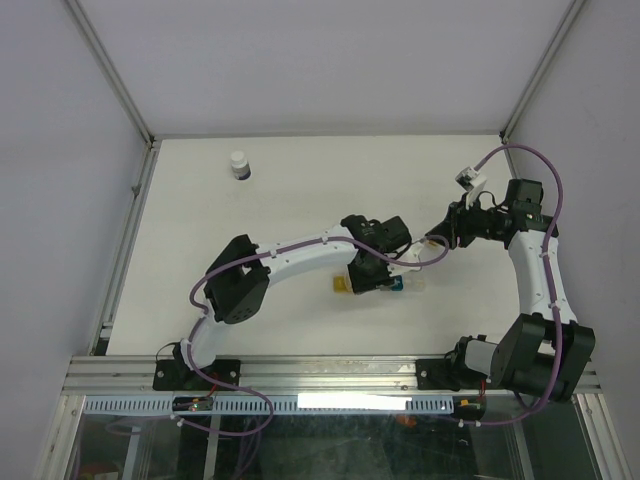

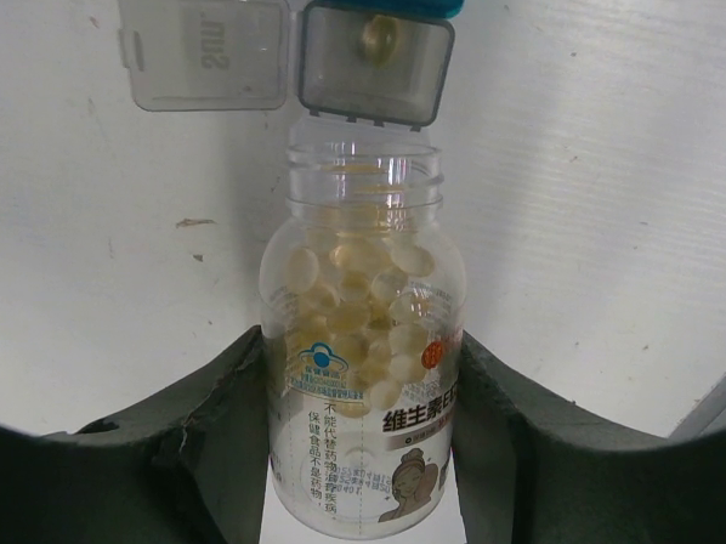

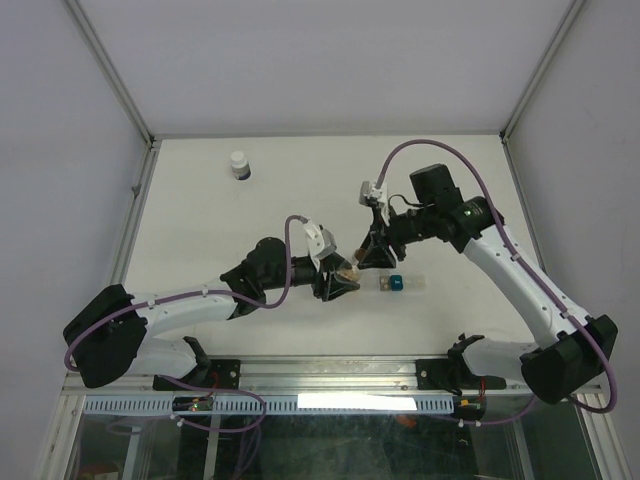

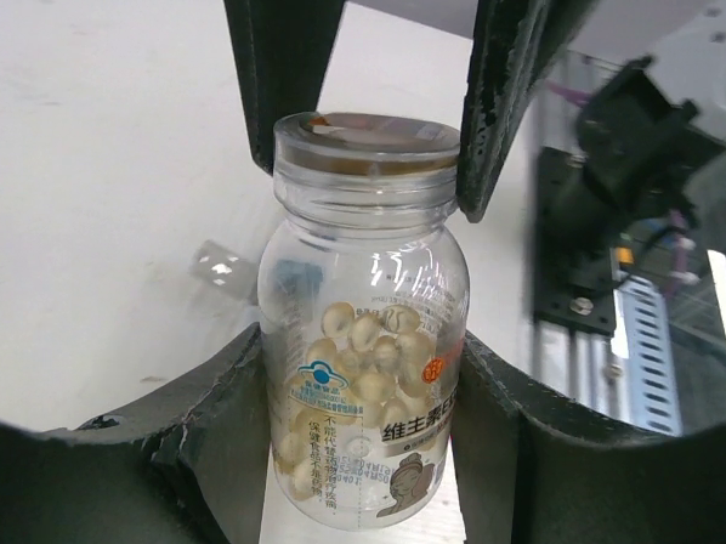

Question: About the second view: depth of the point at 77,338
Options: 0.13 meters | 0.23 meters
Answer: 0.23 meters

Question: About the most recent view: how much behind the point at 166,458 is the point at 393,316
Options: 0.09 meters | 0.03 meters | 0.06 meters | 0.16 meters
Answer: 0.03 meters

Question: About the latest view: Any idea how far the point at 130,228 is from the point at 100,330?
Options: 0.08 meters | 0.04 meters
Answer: 0.08 meters

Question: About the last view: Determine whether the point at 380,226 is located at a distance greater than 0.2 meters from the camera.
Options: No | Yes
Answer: No

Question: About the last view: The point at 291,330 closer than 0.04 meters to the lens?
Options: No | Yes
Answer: No

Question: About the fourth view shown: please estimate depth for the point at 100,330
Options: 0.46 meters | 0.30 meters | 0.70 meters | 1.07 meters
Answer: 0.30 meters

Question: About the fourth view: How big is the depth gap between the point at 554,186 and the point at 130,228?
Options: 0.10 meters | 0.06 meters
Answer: 0.10 meters

